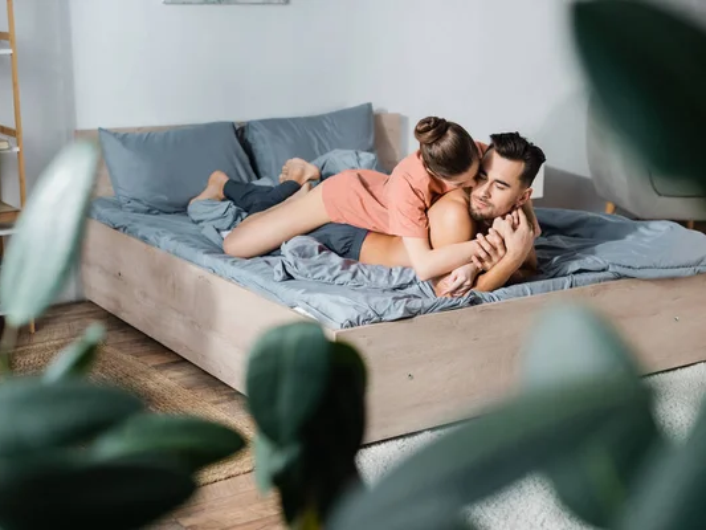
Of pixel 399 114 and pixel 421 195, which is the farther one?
pixel 399 114

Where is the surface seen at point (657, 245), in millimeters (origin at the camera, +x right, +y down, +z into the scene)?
(1065, -67, 3708)

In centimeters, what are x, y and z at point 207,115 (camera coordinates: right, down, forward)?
(-66, -68, 483)

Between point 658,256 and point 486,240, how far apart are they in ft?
2.27

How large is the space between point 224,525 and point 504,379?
1.07 metres

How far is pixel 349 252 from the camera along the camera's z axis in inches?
142

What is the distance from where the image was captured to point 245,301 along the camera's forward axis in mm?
3374

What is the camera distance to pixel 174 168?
4365 mm

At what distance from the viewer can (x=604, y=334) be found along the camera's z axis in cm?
21

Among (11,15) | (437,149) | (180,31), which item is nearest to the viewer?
(437,149)

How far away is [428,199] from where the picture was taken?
11.3 ft

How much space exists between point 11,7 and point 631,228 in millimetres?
2420

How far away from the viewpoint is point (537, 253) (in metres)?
3.81

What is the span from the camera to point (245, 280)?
3444 millimetres

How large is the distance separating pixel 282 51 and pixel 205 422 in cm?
486

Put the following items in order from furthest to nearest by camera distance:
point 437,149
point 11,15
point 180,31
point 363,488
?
point 180,31, point 11,15, point 437,149, point 363,488

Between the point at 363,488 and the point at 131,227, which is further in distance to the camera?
the point at 131,227

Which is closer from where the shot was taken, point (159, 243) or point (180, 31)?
point (159, 243)

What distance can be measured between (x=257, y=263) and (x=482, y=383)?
2.81 feet

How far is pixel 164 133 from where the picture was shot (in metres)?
4.48

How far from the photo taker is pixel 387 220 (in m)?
3.58

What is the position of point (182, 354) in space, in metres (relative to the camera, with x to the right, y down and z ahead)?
(-0.61, 0.32, 3.83)

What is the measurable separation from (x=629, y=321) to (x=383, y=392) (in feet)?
3.36
